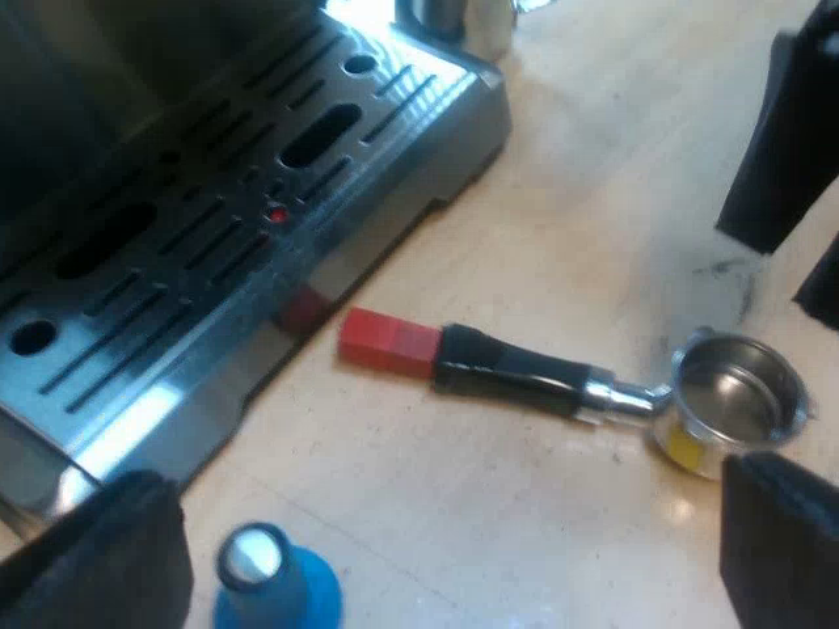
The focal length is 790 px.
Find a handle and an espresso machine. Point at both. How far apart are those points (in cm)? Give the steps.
Handle: at (476, 363), depth: about 35.8 cm
Espresso machine: at (216, 160), depth: about 39.3 cm
Offset across the image: about 16.0 cm
Depth offset = 39.3 - 35.8 = 3.5 cm
Straight-line distance = sqrt(offset across the image^2 + depth offset^2) = sqrt(16.0^2 + 3.5^2) = 16.4 cm
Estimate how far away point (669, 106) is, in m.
0.504
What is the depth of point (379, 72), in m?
0.431
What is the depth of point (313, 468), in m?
0.358
